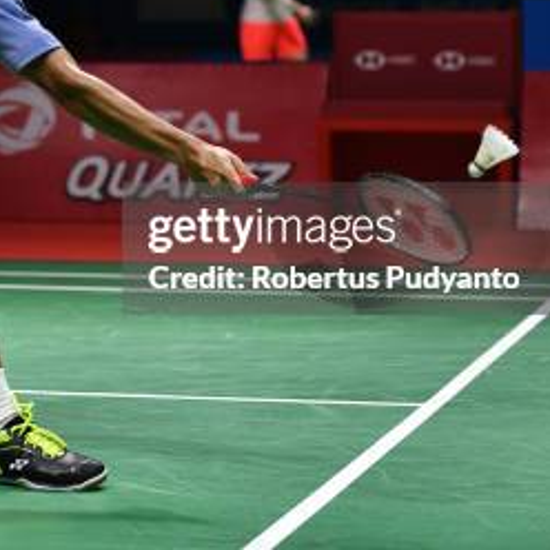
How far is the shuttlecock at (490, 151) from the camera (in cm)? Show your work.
Edge pixels: (467, 174), (517, 144)
Actual size ≈ 16.5 cm
Apparent size = √((517 − 467)² + (174 − 144)²) = 58 px
Focal length ≈ 2210 px
Depth = focal length × actual size / apparent size = 2210 × 16.5 / 58 = 628.7 cm
